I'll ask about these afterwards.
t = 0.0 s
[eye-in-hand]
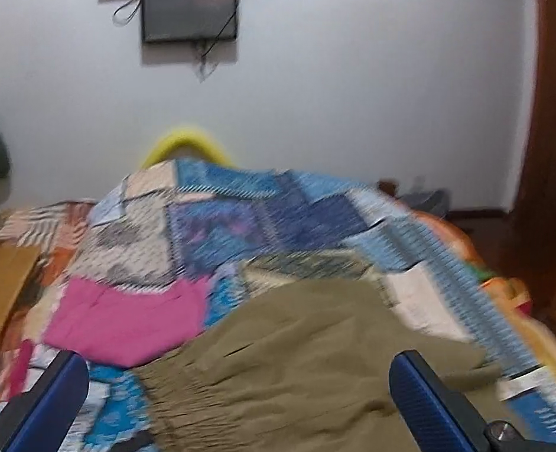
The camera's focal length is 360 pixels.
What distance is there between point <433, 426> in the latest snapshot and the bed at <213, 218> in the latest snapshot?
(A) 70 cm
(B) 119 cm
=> (A) 70 cm
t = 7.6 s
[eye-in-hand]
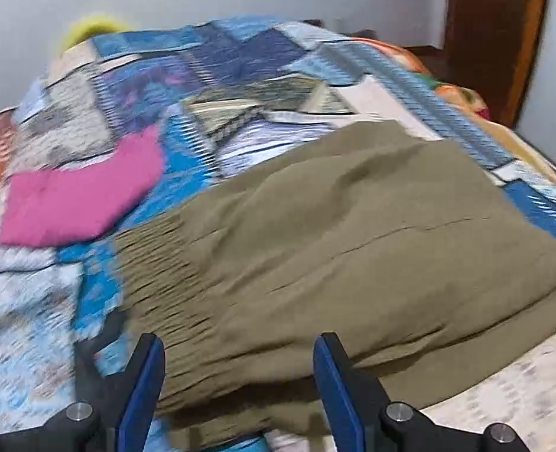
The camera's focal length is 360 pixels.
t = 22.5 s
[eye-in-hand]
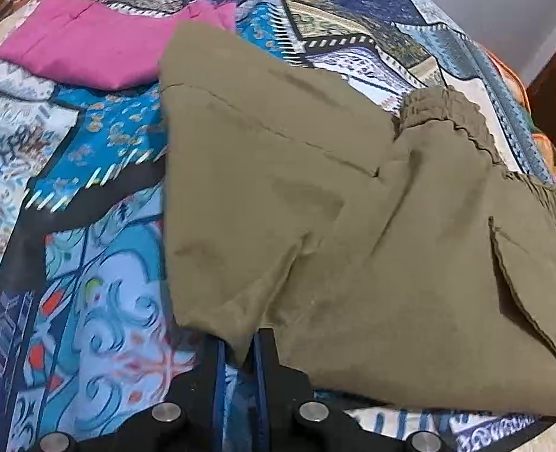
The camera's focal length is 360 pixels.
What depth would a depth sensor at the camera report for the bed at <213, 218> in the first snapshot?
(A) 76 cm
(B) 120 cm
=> (A) 76 cm
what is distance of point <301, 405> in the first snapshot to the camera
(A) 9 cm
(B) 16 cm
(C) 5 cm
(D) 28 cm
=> (D) 28 cm
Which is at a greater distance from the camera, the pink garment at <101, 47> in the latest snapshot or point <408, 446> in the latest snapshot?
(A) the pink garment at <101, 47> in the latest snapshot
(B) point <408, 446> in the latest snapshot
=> (A) the pink garment at <101, 47> in the latest snapshot
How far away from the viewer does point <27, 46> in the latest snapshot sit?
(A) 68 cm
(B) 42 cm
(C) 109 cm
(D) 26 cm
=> (D) 26 cm
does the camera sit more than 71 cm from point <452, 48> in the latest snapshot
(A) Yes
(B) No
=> (B) No
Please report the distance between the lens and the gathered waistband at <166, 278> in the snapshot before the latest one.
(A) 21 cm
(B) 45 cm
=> (A) 21 cm
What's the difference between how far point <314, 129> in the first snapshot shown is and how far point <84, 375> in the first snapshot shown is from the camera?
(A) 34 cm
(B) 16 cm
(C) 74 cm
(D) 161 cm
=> (D) 161 cm
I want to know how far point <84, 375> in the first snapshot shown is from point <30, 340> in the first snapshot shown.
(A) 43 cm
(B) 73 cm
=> (A) 43 cm
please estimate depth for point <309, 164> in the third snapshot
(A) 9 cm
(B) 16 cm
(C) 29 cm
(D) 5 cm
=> (B) 16 cm
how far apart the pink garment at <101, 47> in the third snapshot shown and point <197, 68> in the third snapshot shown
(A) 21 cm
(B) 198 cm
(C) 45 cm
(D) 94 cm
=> (A) 21 cm
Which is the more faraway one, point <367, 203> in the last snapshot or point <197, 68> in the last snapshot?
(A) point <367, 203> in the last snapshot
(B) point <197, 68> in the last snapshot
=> (B) point <197, 68> in the last snapshot
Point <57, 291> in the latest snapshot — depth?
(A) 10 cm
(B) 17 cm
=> (B) 17 cm
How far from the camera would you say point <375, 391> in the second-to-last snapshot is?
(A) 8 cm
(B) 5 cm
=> (A) 8 cm
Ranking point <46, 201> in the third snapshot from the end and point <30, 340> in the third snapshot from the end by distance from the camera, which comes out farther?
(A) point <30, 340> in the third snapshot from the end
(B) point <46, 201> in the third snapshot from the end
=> (B) point <46, 201> in the third snapshot from the end
